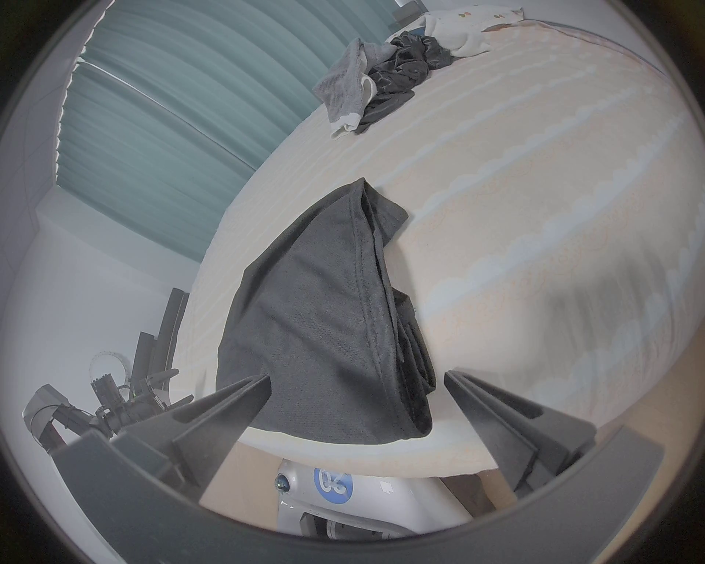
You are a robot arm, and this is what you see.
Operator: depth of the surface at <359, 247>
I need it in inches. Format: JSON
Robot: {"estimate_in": 5.4}
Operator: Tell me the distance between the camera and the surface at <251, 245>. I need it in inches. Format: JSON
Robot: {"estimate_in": 16.1}
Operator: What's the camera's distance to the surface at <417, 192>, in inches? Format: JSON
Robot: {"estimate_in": 6.3}
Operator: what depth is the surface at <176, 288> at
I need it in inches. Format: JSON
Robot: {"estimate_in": 72.0}
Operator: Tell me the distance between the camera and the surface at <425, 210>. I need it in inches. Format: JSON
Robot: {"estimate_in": 5.8}
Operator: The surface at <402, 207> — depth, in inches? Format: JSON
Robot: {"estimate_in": 6.4}
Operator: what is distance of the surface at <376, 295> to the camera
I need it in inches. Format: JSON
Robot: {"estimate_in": 4.5}
